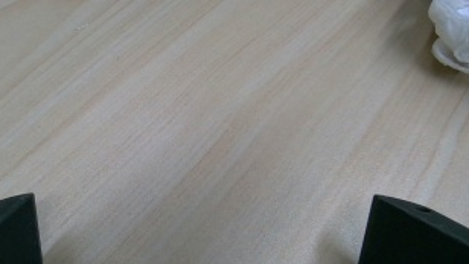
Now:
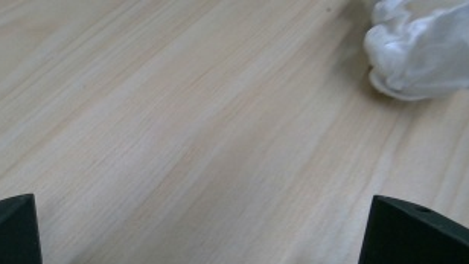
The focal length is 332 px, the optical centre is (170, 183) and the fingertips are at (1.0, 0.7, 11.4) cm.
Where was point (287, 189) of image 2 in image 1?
[337, 171]
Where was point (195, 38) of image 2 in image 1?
[236, 8]
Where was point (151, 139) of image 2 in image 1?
[189, 114]
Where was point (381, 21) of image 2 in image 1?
out of view
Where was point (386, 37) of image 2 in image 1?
[456, 3]
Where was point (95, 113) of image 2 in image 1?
[129, 86]
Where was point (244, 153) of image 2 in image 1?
[290, 131]
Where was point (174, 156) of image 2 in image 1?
[214, 133]
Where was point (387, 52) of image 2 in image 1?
[458, 19]
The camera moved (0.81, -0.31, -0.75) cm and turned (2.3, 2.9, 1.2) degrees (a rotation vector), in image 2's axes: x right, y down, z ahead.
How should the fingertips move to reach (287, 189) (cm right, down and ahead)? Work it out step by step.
Same point in image 1: (337, 171)
Lens distortion: small
Without the rotation = (337, 171) rotated by (-2.3, -2.9, -1.2) degrees = (316, 181)
Disparity in x = 316 - 287 = 29 px
Pixels from centre = 316 - 170 = 146 px
Depth = (focal length · move right - pixels from centre · move ahead) / disparity = (332 · 0.81 - 146 · (-0.75)) / 29 = (268.92 - (-109.5)) / 29 = 378.42 / 29 = 13.0 cm
Right of the camera = (x - centre x) · depth / focal length = (287 - 170) · 13.0 / 332 = 4.6 cm
Down from the camera = (y - centre y) · depth / focal length = (189 - 183) · 13.0 / 332 = 0.2 cm
From the fingertips = (right, down, depth) - fingertips = (4.6, 0.2, 13.0) - (1.0, 0.7, 11.4) = (3.6, -0.5, 1.6) cm
Between the fingers? no
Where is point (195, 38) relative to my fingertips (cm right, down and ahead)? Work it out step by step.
Same point in image 1: (236, 8)
Lens distortion: small
Without the rotation = (236, 8) rotated by (-2.3, -2.9, -1.2) degrees = (214, 25)
Disparity in x = 214 - 195 = 19 px
Pixels from centre = 214 - 170 = 44 px
Depth = (focal length · move right - pixels from centre · move ahead) / disparity = (332 · 0.81 - 44 · (-0.75)) / 19 = (268.92 - (-33)) / 19 = 301.92 / 19 = 15.9 cm
Right of the camera = (x - centre x) · depth / focal length = (195 - 170) · 15.9 / 332 = 1.2 cm
Down from the camera = (y - centre y) · depth / focal length = (38 - 183) · 15.9 / 332 = -6.9 cm
From the fingertips = (right, down, depth) - fingertips = (1.2, -6.9, 15.9) - (1.0, 0.7, 11.4) = (0.2, -7.6, 4.5) cm
Between the fingers? no
